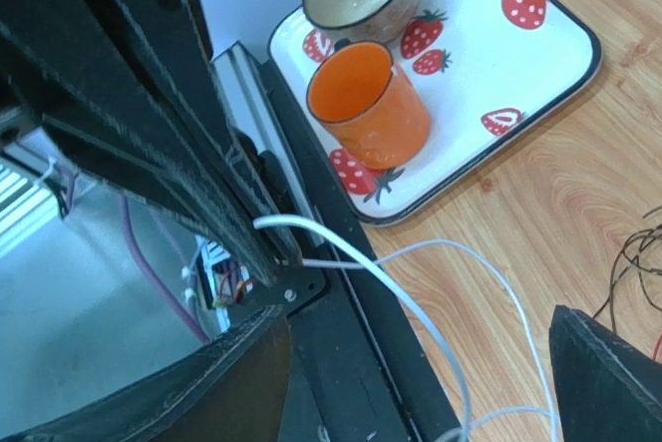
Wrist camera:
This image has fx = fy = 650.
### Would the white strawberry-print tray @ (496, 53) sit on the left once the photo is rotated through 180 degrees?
yes

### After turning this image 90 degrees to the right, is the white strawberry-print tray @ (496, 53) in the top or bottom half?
bottom

